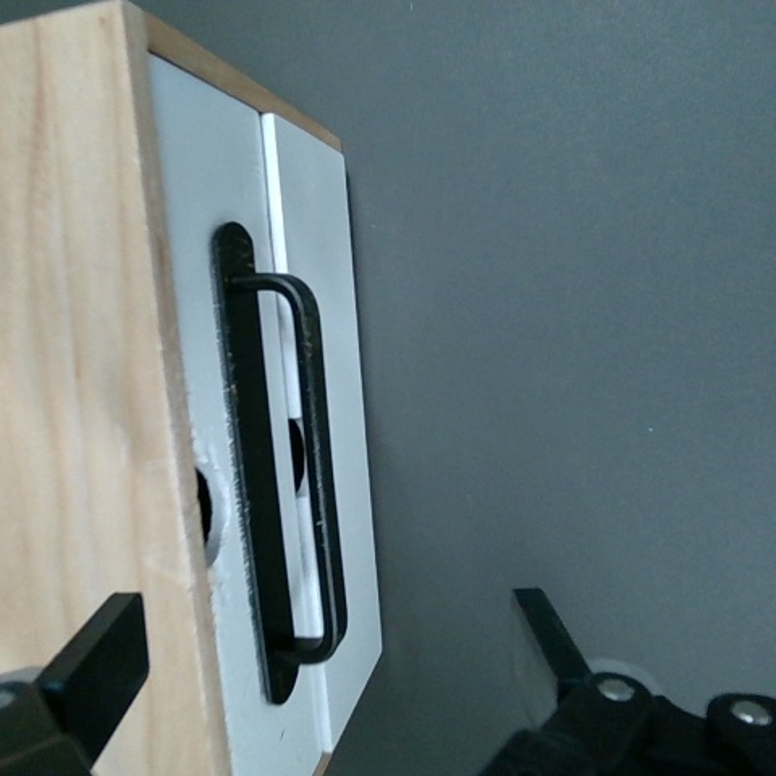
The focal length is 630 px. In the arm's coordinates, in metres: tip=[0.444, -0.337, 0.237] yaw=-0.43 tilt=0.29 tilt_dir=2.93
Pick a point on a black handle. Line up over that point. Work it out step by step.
Black handle: at (288, 650)
Where the gripper would land: (462, 436)
Offset right in the image ≈ -0.053 m
Offset up in the image ≈ -0.064 m
Image right, in the arm's axes = (cos(yaw), sin(yaw)) = (cos(-0.43), sin(-0.43)) = (0.909, -0.417)
Image up, in the arm's axes = (-sin(yaw), cos(yaw)) = (0.417, 0.909)
Move = offset right × image right + offset up × image up = -0.053 × (0.909, -0.417) + (-0.064) × (0.417, 0.909) = (-0.075, -0.036) m
Goal = tip + move = (0.444, -0.337) + (-0.075, -0.036) = (0.369, -0.373) m
Length of the move = √((-0.075)² + (-0.036)²) = 0.083 m
Lined up before moving (within 0.02 m)? 0.083 ≥ 0.02, so no
